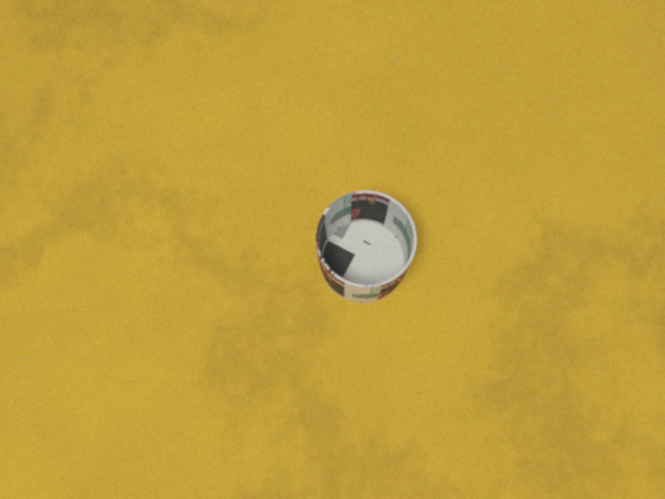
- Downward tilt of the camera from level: 74 degrees
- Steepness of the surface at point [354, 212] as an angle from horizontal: 87 degrees
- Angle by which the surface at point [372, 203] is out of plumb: 1 degree
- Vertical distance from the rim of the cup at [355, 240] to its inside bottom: 39 millimetres
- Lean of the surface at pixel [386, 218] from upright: 4 degrees
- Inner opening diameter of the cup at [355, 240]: 45 millimetres
